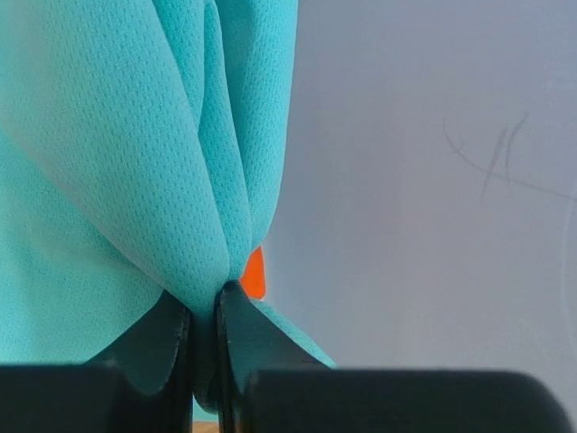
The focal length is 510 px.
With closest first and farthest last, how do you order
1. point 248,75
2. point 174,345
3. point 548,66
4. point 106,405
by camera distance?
point 106,405
point 174,345
point 248,75
point 548,66

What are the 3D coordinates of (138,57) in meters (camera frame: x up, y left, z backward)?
(0.029, 0.028, -0.090)

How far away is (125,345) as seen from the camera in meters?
0.08

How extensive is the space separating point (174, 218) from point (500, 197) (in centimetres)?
28.4

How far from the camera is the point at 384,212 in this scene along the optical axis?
1.282ft

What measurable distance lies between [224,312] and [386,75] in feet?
1.04

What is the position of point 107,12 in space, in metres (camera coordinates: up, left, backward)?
(0.037, 0.033, -0.087)

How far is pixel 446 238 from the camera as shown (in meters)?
0.36

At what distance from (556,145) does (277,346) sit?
11.30 inches

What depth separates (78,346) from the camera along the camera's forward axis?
0.487 ft

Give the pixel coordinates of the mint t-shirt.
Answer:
[8, 157]

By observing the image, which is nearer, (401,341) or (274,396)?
(274,396)

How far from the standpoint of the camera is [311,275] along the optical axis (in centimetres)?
44.4

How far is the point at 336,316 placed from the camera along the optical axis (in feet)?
1.41

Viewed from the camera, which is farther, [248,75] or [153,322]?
[248,75]

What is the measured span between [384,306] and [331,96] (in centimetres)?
16.8

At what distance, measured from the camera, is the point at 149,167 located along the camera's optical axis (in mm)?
95

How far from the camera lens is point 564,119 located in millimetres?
314
